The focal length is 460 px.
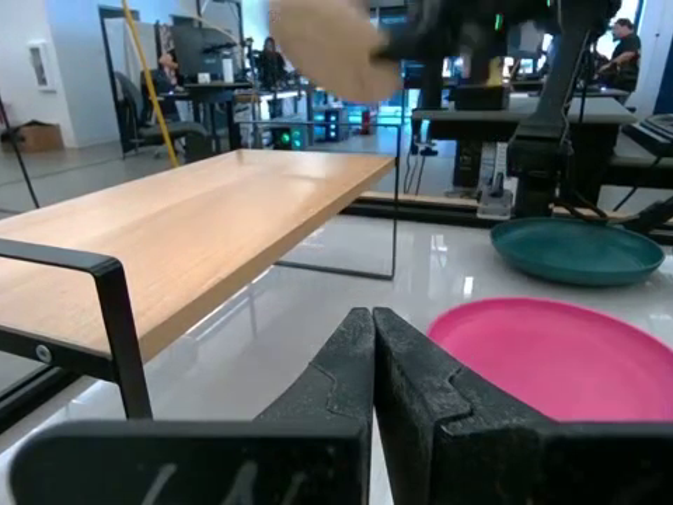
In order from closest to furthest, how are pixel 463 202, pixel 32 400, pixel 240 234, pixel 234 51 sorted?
pixel 240 234 → pixel 32 400 → pixel 463 202 → pixel 234 51

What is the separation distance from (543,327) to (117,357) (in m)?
0.39

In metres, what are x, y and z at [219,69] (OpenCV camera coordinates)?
(-1.016, -1.586, 3.918)

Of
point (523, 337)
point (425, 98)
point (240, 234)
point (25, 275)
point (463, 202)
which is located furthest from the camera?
point (425, 98)

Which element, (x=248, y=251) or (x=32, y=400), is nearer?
(x=248, y=251)

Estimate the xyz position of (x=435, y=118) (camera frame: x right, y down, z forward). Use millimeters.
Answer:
(229, -310, 1057)

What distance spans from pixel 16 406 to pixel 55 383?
33 mm

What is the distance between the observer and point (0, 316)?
0.603ft

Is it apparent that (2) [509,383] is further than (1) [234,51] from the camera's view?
No

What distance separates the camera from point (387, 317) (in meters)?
0.10

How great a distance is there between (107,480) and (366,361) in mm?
48

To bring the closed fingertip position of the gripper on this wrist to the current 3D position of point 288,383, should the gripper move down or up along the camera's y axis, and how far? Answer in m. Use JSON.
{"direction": "down", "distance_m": 0.087}

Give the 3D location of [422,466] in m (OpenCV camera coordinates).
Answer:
(0.012, 0.030, 0.064)

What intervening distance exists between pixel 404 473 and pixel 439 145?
46.97 inches

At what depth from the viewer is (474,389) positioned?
6.6 cm

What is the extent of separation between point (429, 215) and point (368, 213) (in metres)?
0.11

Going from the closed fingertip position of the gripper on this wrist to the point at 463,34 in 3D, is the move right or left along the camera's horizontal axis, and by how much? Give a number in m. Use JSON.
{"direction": "right", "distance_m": 0.124}

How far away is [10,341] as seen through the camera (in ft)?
0.58

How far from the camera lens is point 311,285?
544 millimetres

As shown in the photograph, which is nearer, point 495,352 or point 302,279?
point 495,352

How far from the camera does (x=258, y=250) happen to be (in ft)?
0.82

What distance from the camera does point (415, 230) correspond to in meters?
0.72

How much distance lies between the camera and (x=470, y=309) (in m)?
0.45

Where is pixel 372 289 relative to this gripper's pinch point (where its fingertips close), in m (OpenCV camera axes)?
(0.033, 0.023, 0.419)

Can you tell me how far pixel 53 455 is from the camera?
0.112 feet

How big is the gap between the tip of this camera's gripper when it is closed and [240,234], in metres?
0.18

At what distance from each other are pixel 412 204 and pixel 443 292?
12.39 inches
